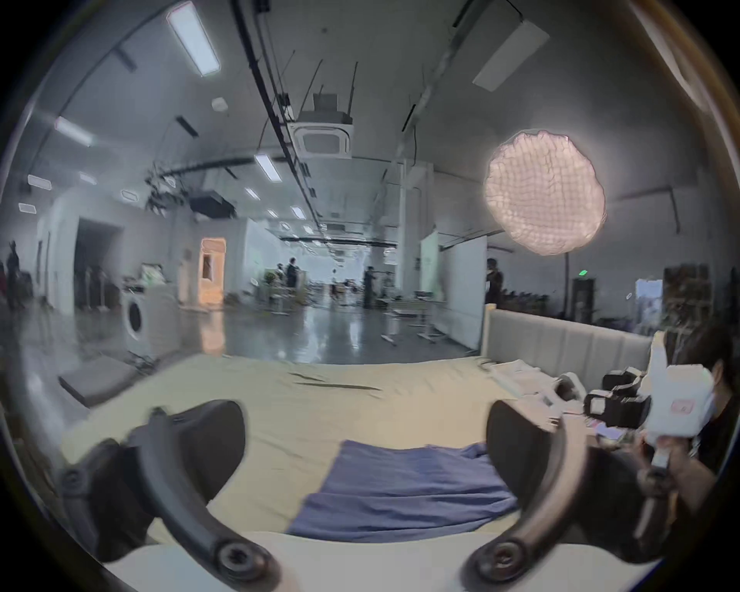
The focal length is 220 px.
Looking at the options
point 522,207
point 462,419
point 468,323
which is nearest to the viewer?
point 462,419

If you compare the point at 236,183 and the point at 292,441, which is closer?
the point at 292,441

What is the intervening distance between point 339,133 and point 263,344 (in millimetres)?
3455

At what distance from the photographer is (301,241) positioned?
7.448m

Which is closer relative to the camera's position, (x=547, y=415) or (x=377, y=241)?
(x=547, y=415)

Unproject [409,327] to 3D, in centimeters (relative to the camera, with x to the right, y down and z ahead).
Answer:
(92.4, 70.6, 500.1)

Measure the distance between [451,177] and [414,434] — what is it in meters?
8.375

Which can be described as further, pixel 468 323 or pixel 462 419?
pixel 468 323

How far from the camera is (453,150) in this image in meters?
5.173

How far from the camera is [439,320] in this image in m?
4.566

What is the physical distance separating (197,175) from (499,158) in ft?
26.232

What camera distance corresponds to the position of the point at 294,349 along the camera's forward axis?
2972 millimetres

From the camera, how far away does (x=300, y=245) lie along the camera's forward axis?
7431 millimetres

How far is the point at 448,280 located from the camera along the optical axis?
13.603 ft

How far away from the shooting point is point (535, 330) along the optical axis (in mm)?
975

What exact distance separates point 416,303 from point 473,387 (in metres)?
2.776

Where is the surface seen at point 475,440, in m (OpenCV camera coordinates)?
(0.337, 0.461, 0.553)

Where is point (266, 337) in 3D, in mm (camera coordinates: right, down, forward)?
(-1762, 693, 3418)

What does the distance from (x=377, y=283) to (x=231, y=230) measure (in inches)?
208.94

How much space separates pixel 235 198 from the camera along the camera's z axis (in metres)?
6.095

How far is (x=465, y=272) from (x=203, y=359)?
3667mm

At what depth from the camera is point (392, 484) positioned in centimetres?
39.3

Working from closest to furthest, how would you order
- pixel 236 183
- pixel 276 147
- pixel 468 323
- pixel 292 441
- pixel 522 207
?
pixel 292 441 < pixel 522 207 < pixel 468 323 < pixel 276 147 < pixel 236 183
